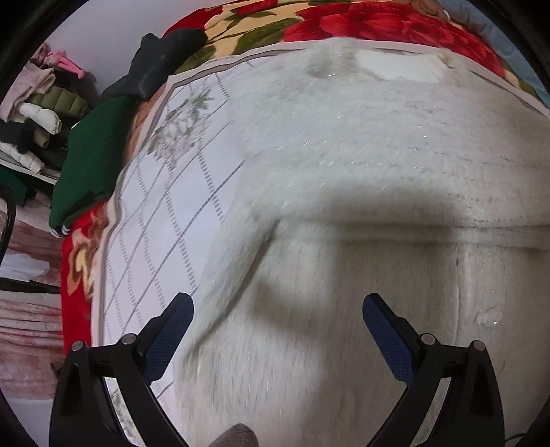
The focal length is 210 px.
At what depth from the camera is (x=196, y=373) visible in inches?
6.30

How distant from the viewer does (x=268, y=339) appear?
0.15m

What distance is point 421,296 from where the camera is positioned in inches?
4.82

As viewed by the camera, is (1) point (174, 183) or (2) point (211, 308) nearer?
(2) point (211, 308)

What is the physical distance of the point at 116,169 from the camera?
0.932 ft

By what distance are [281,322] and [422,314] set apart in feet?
0.36

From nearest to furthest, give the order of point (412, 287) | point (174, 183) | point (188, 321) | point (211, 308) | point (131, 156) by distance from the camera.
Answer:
point (188, 321), point (412, 287), point (211, 308), point (174, 183), point (131, 156)

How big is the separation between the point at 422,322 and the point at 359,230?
0.288 feet

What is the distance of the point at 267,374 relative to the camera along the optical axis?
14.4 cm

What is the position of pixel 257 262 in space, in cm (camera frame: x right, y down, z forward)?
(-1.6, 2.5, 17.2)

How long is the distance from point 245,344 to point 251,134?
19.6cm

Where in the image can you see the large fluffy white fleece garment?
(361, 213)

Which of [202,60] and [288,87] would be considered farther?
[202,60]

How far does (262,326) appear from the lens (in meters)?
0.16

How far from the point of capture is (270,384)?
0.463ft

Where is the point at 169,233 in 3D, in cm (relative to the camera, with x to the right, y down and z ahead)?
(-11.5, 0.2, 20.4)

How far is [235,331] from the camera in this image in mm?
162

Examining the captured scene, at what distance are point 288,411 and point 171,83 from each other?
1.822ft
